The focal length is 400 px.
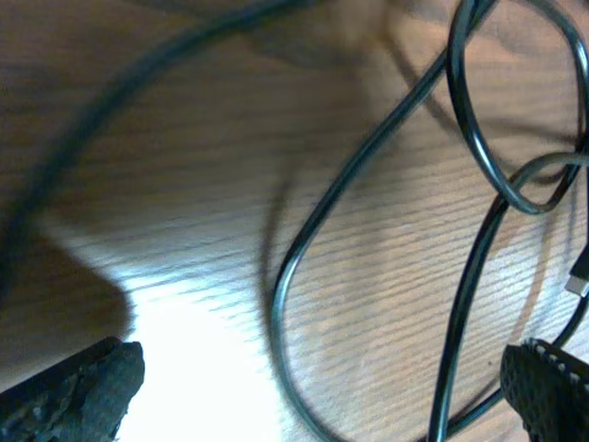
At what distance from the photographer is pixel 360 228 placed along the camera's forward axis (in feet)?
0.422

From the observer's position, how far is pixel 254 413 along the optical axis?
0.129 m

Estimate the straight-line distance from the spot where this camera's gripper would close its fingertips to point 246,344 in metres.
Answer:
0.034

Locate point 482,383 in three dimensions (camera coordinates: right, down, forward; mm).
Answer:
(89, 77, 181)

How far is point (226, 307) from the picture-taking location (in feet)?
0.380

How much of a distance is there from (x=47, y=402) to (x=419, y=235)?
114mm

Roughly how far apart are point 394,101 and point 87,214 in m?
0.090

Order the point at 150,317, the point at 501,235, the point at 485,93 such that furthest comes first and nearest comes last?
the point at 501,235
the point at 485,93
the point at 150,317

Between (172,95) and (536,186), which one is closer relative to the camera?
(172,95)

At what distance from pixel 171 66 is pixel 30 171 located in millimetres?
38

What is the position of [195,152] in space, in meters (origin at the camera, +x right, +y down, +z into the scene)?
(-0.024, -0.017, 0.102)

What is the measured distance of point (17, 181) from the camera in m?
0.088

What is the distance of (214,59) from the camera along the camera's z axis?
9.8cm

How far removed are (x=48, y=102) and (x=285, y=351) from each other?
0.092m

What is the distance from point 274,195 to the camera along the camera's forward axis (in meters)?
0.113

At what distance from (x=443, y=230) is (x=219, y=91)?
0.093 meters

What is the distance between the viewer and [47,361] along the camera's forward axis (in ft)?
0.328

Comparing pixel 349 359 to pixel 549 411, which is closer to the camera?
pixel 549 411

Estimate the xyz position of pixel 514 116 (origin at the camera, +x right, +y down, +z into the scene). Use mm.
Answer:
(84, -40, 145)

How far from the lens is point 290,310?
12.5 cm

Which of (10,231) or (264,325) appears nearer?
(10,231)

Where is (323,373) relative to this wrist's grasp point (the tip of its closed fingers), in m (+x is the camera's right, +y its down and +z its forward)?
(0.004, 0.019, 0.043)

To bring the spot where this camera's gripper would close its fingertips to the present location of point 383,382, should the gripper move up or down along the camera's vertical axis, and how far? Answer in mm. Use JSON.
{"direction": "down", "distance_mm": 29}

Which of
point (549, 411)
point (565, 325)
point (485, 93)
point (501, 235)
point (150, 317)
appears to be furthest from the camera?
point (565, 325)

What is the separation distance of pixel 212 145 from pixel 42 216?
0.041 metres

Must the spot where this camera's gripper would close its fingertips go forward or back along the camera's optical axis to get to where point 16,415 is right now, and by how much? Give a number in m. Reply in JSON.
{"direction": "back", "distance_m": 0.029}

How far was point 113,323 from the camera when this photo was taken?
0.341 ft
